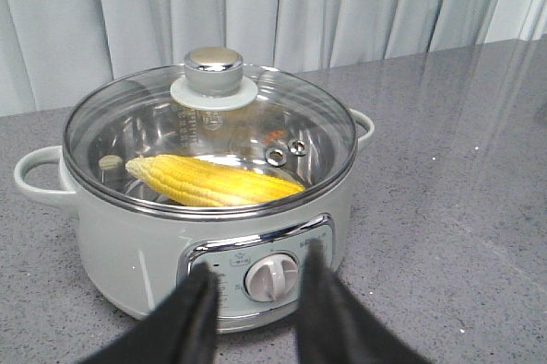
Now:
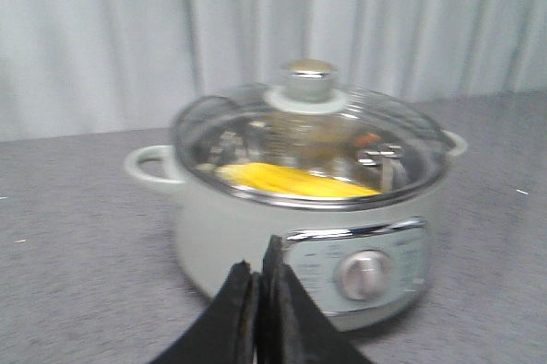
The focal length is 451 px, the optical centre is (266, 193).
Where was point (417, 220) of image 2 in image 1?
[325, 217]
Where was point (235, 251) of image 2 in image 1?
[140, 264]
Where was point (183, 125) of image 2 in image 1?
[74, 124]
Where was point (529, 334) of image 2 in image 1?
[433, 308]
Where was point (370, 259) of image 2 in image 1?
[276, 262]
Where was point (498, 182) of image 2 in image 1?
[411, 151]
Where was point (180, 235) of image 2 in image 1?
[82, 244]
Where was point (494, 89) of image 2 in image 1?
[412, 49]
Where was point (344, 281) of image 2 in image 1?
[251, 286]
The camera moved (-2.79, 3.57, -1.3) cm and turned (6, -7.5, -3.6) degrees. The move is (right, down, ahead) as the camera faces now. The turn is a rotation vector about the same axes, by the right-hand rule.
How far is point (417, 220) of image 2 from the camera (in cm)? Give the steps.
In image 1: (325, 217)
Lens distortion: small
Corrected for the turn = (325, 217) rotated by (-6, 7.5, 3.6) degrees = (384, 272)
Disparity in y = 272 - 220 = 52 px
Pixels from centre = 272 - 193 = 79 px
Depth = (focal length × move down - pixels from centre × move ahead) / disparity = (451 × 3.57 - 79 × (-1.3)) / 52 = (1610.07 - (-102.7)) / 52 = 1712.77 / 52 = 32.9 cm
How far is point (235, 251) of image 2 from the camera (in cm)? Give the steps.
In image 1: (140, 264)
Lens distortion: small
Corrected for the turn = (140, 264) rotated by (-6, 7.5, 3.6) degrees = (194, 304)
Disparity in y = 304 - 251 = 53 px
Pixels from centre = 304 - 193 = 111 px
Depth = (focal length × move down - pixels from centre × move ahead) / disparity = (451 × 3.57 - 111 × (-1.3)) / 53 = (1610.07 - (-144.3)) / 53 = 1754.37 / 53 = 33.1 cm
